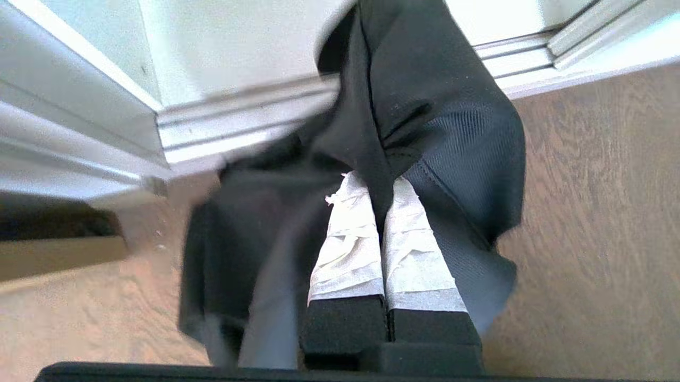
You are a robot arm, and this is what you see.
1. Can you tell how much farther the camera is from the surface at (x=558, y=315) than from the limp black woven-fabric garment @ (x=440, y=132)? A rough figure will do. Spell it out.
fifty-seven centimetres
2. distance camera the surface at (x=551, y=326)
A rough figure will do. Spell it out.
sixty-nine centimetres
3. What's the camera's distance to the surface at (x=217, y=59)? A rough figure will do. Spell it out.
sixty-one centimetres
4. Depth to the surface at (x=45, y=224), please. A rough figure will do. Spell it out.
fifty-two centimetres
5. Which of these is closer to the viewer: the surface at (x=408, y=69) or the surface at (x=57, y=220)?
the surface at (x=408, y=69)
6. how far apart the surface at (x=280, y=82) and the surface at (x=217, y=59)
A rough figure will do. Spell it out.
twelve centimetres
